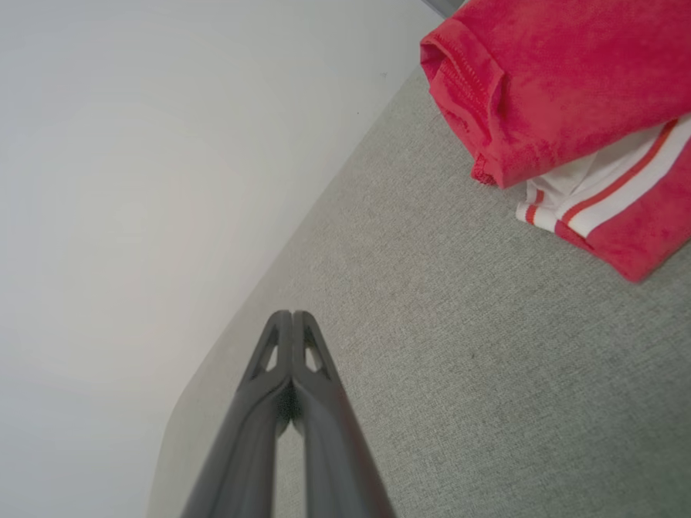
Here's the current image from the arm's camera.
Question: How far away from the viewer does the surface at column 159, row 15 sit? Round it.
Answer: 0.47 m

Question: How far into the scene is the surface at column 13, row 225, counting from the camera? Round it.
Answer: 0.60 m

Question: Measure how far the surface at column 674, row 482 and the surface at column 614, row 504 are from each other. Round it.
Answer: 0.02 m

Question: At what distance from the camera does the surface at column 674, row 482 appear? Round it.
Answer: 0.13 m

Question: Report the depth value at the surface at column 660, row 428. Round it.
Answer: 0.14 m

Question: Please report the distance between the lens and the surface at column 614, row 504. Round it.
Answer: 0.14 m

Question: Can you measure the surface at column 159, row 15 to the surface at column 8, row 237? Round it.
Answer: 0.49 m

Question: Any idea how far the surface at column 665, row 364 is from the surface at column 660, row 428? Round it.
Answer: 0.02 m

